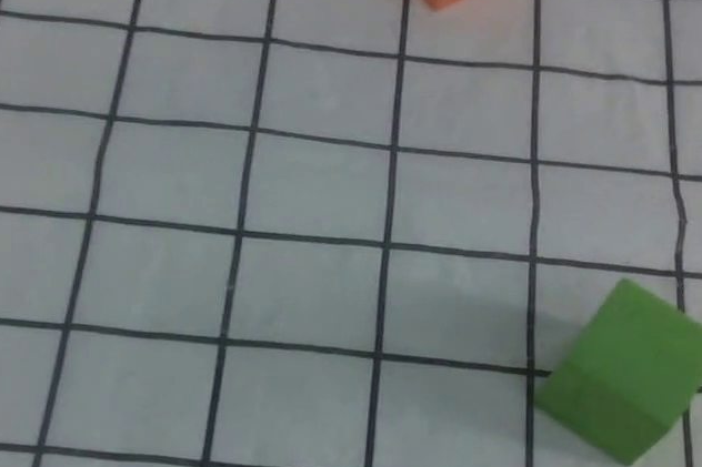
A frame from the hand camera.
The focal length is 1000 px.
The camera sees the green cube at 627,381 at a depth of 272mm.
The breadth of the green cube at 627,381 is about 34mm.
